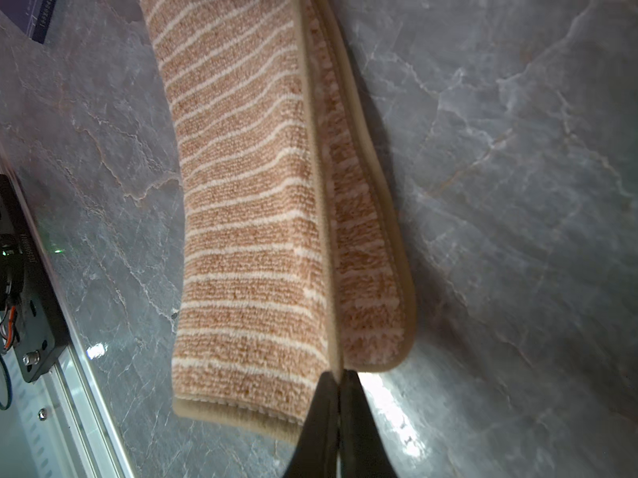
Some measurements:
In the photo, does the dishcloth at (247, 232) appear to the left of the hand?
Yes.
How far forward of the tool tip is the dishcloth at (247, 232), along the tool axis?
About 77 mm along the axis.
